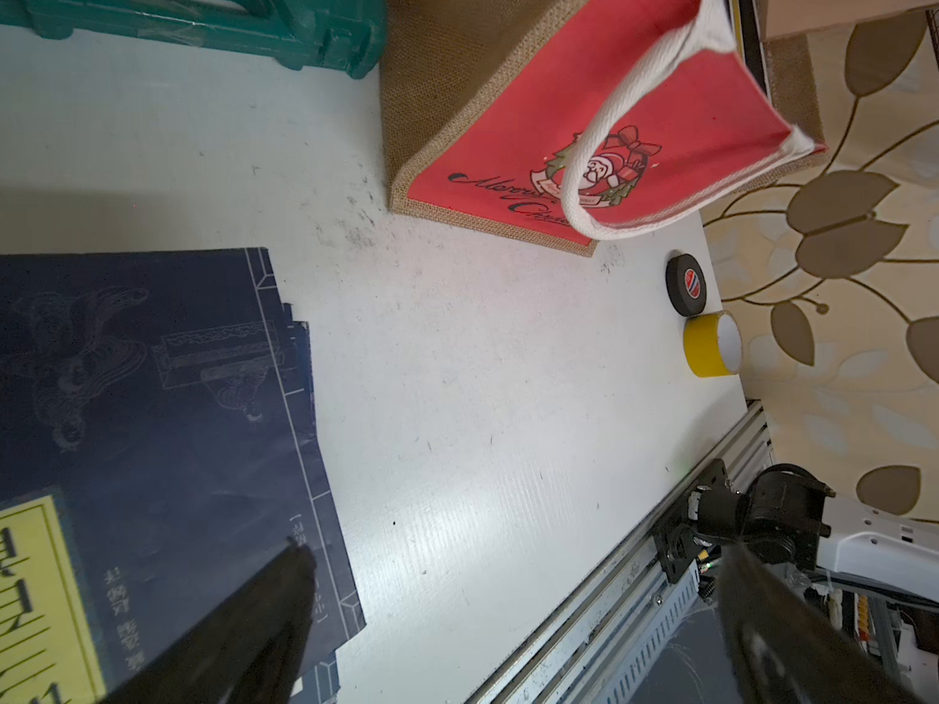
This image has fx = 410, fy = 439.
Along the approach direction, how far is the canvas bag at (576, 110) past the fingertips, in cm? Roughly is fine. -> 22cm.
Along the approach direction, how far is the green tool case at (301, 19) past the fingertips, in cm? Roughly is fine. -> 25cm.
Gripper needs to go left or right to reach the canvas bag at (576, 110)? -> Right.
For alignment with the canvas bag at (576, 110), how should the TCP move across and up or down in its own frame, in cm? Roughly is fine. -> 4cm to the right, 9cm up.
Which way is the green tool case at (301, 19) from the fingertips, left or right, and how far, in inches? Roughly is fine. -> 5in to the left.
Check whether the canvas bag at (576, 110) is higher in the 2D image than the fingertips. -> Yes.
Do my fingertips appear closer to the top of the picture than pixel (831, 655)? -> Yes.
